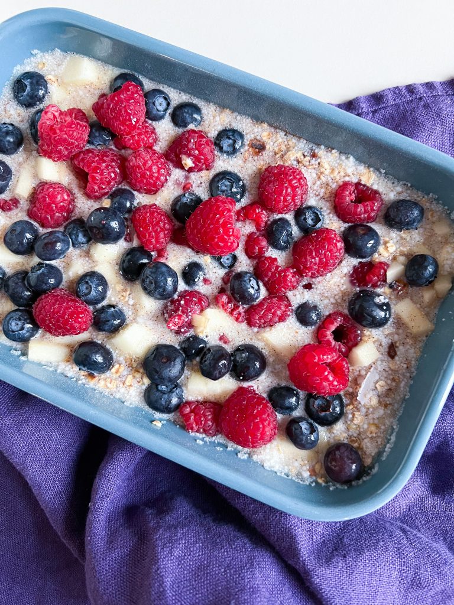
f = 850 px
**Question:** What does the raspberry at pixel column 248, row 419 measure across? (in cm)
**Answer:** About 2.0 cm, judging by the image.

**Question:** I'm curious how wide the blueberry at pixel column 164, row 364 is. (in cm)
**Answer:** Around 1.5 cm across.

**Question:** How far away from the viewer does the raspberry at pixel column 248, row 419 sit? (in cm)
**Answer:** About 30.3 cm.

